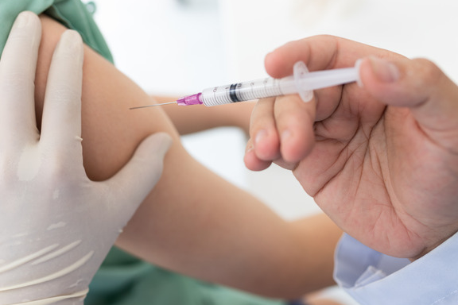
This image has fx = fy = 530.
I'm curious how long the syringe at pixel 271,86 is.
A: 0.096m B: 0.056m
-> A
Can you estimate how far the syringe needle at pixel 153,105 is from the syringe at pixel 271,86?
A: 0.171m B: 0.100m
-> B
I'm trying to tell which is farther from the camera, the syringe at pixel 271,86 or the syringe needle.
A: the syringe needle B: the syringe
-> A
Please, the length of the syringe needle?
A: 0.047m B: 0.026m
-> B
